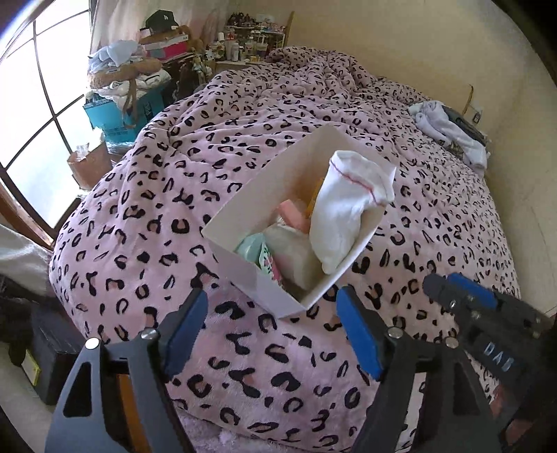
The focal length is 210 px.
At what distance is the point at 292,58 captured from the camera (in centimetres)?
94.6

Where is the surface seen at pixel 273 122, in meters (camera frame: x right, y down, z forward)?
(0.001, -0.323, 0.567)

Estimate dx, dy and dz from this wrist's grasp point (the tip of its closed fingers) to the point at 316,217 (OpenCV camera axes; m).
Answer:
(0.044, -0.050, 0.081)

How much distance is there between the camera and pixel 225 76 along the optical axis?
67.3 cm

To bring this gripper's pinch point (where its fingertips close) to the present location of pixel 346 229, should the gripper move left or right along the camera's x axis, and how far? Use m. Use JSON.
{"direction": "right", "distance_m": 0.071}

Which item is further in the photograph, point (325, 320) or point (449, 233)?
point (449, 233)

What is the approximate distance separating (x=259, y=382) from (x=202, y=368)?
0.081 metres

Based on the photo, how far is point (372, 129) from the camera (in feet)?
2.027

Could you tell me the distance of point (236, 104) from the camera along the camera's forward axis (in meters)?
0.627

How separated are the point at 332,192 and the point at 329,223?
31mm

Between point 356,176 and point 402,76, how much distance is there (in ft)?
5.695

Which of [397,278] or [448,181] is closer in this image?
[397,278]

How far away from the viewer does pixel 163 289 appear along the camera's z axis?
301 millimetres

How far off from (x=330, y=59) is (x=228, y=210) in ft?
4.186

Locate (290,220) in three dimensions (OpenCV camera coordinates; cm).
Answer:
(2.4, -1.8, 28.8)

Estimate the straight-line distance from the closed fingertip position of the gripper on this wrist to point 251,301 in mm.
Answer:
206

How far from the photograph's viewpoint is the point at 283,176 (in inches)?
9.46

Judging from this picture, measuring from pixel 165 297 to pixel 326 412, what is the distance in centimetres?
30.2

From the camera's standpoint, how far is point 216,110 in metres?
0.572

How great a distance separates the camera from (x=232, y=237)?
0.740 ft

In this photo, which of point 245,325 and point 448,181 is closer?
point 245,325

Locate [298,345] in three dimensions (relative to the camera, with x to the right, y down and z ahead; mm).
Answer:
(39, 166, 289)

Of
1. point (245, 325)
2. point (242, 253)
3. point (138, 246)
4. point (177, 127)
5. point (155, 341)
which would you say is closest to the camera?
point (155, 341)

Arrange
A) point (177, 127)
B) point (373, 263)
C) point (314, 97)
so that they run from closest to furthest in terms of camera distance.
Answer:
1. point (373, 263)
2. point (177, 127)
3. point (314, 97)

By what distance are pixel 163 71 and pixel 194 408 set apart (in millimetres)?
1254

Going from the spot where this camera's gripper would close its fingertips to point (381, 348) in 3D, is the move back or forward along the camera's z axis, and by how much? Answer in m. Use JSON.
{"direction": "back", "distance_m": 0.062}

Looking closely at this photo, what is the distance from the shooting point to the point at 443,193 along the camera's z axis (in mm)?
522
